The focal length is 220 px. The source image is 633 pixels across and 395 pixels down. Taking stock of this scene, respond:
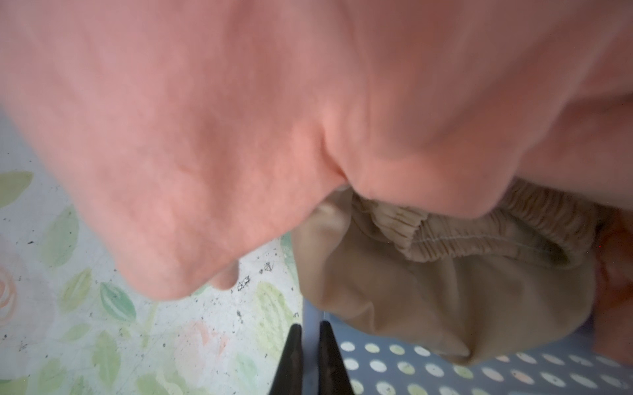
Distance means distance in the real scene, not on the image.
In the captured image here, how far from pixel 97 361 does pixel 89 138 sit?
21.4cm

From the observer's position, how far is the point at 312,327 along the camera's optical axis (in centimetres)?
8.7

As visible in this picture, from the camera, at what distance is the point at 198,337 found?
0.17 meters

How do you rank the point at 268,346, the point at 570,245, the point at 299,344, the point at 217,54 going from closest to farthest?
the point at 217,54 < the point at 299,344 < the point at 570,245 < the point at 268,346

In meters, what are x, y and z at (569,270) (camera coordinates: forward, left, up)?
(0.126, -0.147, -0.032)

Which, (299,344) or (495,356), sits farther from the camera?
(495,356)

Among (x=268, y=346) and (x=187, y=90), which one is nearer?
(x=187, y=90)

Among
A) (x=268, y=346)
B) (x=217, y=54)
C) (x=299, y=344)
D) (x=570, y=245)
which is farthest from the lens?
(x=268, y=346)

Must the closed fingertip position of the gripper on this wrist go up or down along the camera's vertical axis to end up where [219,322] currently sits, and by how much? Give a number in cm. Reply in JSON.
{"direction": "down", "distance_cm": 2.9}

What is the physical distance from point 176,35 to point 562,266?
196 millimetres

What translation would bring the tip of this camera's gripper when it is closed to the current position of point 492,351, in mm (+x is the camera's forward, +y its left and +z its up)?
(25, -99, -21)

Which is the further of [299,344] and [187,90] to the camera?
[299,344]

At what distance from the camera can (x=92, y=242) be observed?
0.17 metres

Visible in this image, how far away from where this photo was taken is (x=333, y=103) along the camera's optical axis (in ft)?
0.17

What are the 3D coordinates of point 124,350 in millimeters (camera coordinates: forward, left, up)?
(170, 143, -102)

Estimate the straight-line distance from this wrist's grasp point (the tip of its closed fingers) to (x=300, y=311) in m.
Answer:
0.07

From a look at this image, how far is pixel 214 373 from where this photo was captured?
16.4 centimetres

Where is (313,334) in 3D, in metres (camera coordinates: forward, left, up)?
(0.082, -0.001, -0.044)

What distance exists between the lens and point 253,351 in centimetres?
16.3

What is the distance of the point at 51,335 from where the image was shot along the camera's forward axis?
0.17 meters

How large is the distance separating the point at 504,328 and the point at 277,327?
13.7cm

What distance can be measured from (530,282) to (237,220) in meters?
0.16

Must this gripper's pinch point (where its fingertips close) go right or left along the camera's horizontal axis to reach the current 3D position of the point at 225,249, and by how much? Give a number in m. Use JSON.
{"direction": "left", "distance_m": 0.021}

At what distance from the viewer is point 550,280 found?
0.410ft

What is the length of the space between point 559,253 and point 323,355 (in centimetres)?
14.8

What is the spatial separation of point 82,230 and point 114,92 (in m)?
0.20

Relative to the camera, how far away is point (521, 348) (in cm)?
12.1
